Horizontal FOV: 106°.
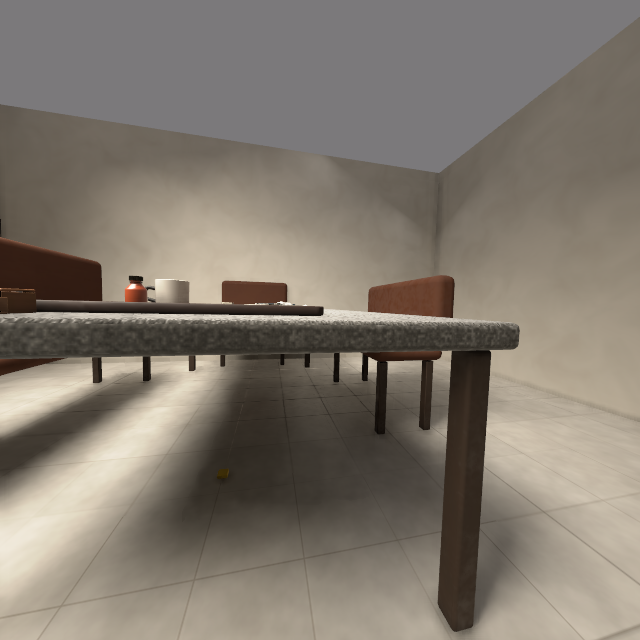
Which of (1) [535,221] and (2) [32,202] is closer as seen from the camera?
(1) [535,221]

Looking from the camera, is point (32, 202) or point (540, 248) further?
point (32, 202)

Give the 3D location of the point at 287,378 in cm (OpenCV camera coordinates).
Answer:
(-33.1, 59.6, 243.2)

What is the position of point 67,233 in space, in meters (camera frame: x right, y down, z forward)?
(-2.878, -0.986, 2.718)

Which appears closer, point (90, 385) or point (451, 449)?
point (451, 449)

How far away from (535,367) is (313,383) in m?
2.127

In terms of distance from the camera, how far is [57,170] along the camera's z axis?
2663mm

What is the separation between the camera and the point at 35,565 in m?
0.670

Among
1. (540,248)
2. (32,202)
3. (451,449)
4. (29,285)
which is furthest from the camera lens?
(32,202)

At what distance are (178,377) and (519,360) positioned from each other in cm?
344.5

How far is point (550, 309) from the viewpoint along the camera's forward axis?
2.162 m

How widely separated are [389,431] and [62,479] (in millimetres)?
1556

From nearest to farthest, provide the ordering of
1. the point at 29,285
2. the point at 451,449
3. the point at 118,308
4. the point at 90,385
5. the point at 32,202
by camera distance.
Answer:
the point at 118,308
the point at 451,449
the point at 29,285
the point at 90,385
the point at 32,202

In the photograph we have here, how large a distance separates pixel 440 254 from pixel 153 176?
393.4cm

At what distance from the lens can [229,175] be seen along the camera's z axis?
3.026 meters

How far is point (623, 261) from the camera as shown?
5.636 ft

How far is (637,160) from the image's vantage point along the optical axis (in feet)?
5.438

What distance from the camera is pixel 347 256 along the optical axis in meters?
3.408

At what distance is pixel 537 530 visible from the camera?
81.2cm

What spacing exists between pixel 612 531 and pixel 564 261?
81.73 inches

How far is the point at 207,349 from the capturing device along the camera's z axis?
15.00 inches

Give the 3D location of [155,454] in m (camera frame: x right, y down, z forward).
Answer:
(-0.807, 0.660, 1.170)

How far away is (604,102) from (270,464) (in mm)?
3433
